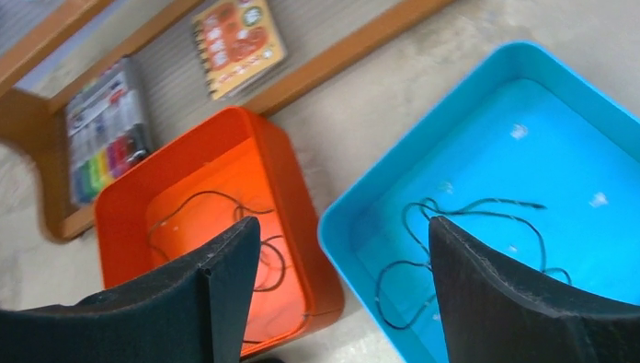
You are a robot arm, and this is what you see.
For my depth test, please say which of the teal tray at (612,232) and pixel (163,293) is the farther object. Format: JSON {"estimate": "teal tray at (612,232)"}
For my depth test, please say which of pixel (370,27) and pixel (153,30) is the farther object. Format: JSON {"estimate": "pixel (153,30)"}
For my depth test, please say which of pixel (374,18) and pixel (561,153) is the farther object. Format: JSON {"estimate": "pixel (374,18)"}
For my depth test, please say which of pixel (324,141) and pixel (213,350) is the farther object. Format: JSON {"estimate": "pixel (324,141)"}
